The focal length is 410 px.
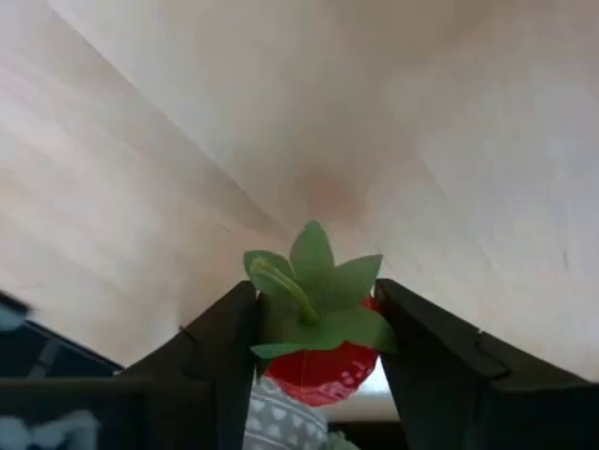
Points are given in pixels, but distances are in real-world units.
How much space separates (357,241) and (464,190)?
36 mm

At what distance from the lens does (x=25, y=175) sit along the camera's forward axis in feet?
0.41

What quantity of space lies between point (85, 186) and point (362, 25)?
98 mm

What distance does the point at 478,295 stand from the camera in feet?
0.47

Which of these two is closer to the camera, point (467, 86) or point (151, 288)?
point (467, 86)

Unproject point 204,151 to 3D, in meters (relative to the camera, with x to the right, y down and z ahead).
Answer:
(-0.026, -0.020, 0.108)

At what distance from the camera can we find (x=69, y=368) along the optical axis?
250 millimetres

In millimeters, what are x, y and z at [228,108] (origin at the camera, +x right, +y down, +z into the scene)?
(-17, -28, 96)

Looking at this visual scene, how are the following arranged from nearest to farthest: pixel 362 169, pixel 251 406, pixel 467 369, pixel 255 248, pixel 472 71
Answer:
pixel 467 369 → pixel 472 71 → pixel 362 169 → pixel 255 248 → pixel 251 406

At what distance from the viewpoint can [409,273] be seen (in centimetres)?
13.8

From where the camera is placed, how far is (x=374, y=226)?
122mm

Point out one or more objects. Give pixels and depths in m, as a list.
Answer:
- green leafy cap [315,328]: 0.084 m

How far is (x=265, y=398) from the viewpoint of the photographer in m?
0.17

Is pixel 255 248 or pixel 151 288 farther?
pixel 151 288

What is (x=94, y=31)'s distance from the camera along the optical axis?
0.09m

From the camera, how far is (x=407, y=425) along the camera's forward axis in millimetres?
85

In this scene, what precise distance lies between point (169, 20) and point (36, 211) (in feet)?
0.32
